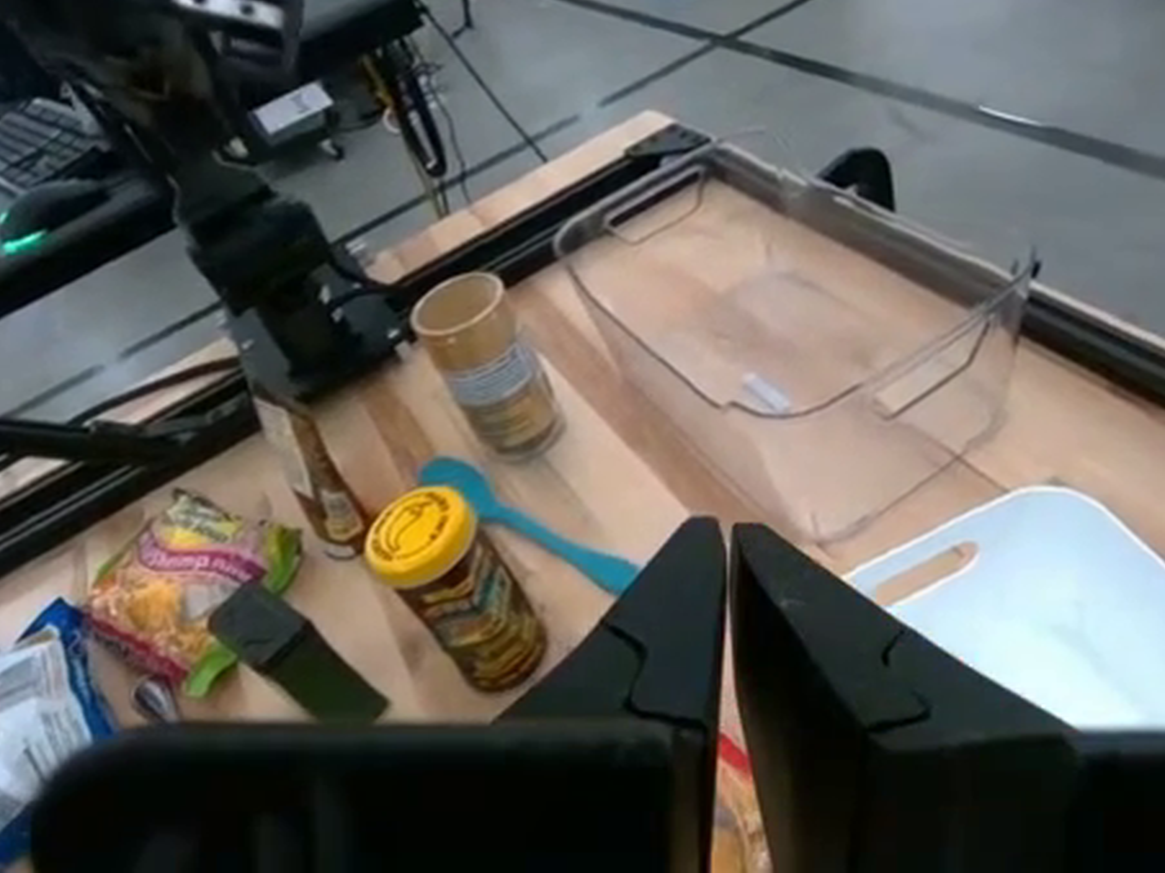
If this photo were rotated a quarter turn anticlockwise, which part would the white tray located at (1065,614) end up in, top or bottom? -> Top.
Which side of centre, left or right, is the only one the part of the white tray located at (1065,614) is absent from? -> Left.
